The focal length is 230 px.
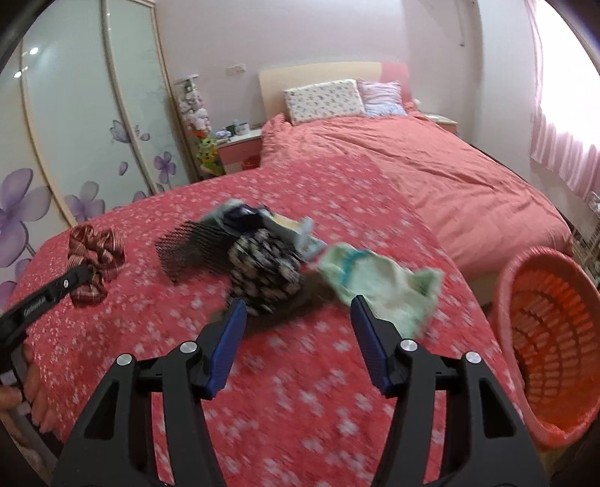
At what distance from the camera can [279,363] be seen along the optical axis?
6.28 inches

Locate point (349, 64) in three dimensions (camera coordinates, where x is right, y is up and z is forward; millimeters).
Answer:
(453, 1658, 1616)

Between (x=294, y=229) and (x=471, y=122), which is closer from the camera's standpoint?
(x=294, y=229)

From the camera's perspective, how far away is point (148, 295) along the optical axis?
22.9 cm

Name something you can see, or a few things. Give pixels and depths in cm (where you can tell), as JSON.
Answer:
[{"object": "nightstand", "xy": [240, 146], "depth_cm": 179.4}, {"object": "pale green cloth", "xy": [379, 281], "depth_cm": 20.0}, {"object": "orange-pink laundry basket", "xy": [503, 284]}, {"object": "dark floral cloth", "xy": [266, 270], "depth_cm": 16.4}, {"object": "flowered wardrobe", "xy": [93, 112]}]

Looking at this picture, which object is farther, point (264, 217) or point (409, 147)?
point (409, 147)

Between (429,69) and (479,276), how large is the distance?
2448mm

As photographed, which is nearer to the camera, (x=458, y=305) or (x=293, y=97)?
(x=458, y=305)

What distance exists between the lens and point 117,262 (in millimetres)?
178

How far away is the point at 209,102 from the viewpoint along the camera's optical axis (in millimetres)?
1779

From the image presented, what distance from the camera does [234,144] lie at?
1.78 meters

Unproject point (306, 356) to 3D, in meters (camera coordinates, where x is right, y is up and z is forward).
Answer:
(0.005, -0.085, 0.161)

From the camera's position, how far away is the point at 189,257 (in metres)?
0.24

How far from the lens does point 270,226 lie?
0.22m

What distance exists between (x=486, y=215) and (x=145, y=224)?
96.1 cm

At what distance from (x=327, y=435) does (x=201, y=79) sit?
244.1 centimetres

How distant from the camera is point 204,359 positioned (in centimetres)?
6.9

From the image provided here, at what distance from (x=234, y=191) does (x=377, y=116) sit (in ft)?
6.00
